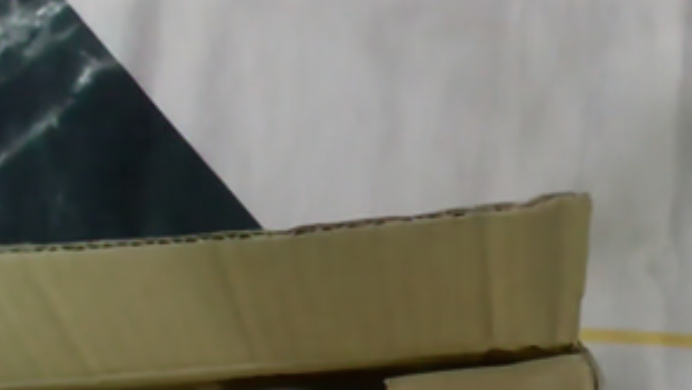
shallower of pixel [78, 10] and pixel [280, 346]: pixel [280, 346]
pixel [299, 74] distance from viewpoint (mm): 446
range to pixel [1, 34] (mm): 466
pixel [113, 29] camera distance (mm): 460
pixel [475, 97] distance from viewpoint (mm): 435
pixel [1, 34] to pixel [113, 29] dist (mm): 47
